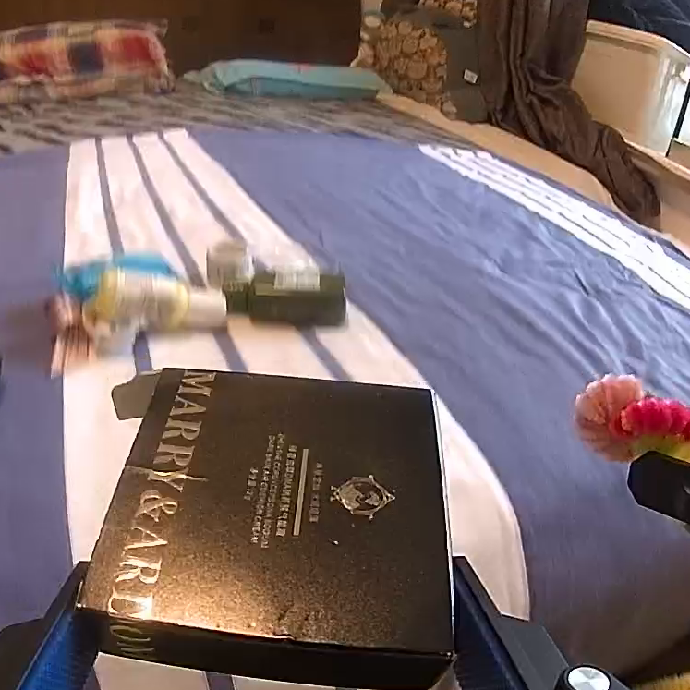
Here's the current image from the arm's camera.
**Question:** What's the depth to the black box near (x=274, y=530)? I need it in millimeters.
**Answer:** Maybe 109mm.

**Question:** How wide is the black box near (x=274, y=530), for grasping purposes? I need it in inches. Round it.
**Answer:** Around 3in across.

